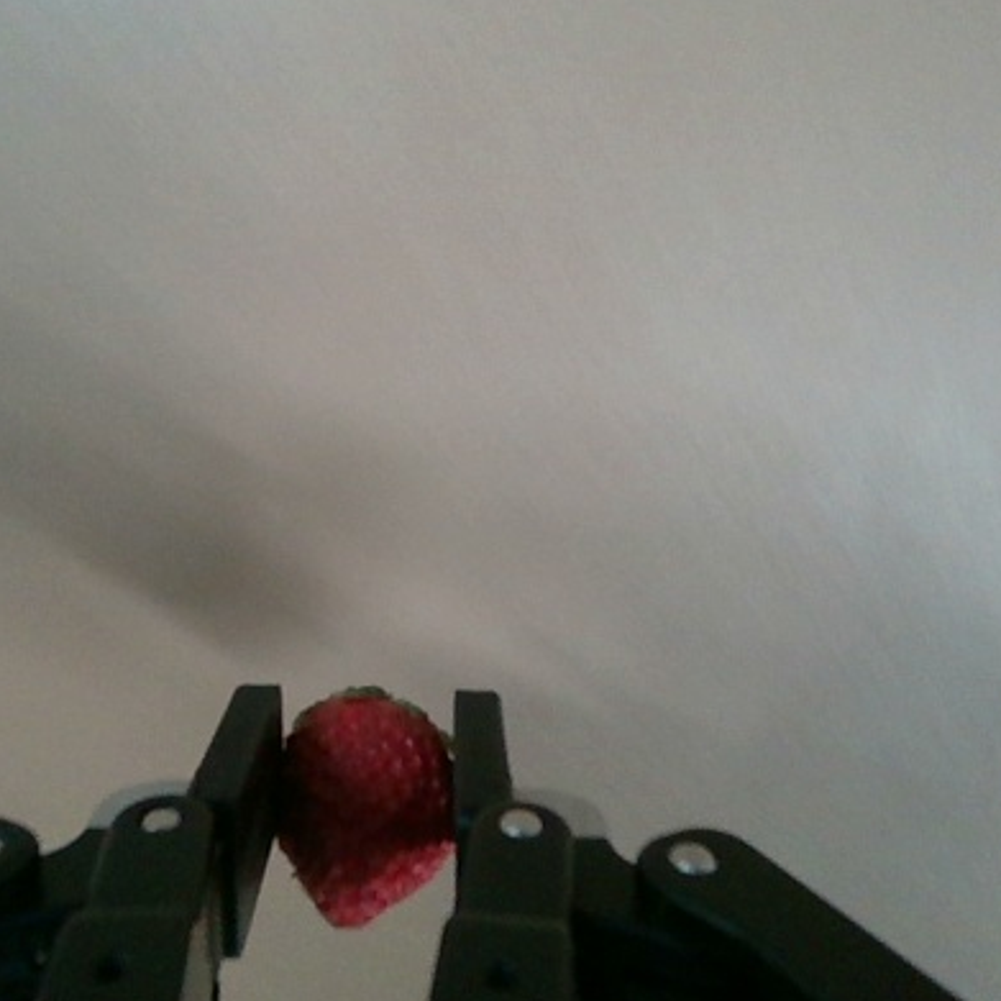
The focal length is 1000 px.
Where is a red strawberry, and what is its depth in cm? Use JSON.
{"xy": [362, 823], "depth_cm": 14.3}
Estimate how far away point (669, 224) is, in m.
0.204
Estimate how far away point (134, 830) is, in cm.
11.6
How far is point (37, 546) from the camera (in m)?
0.215
